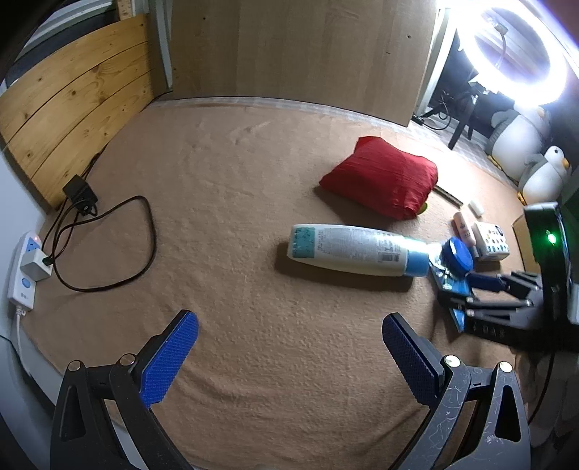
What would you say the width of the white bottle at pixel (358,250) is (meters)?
0.044 m

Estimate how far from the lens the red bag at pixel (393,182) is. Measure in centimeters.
21.9 cm

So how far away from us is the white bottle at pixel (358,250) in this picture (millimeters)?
198 mm

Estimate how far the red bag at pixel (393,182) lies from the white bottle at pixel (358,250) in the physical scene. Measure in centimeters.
9.2 cm

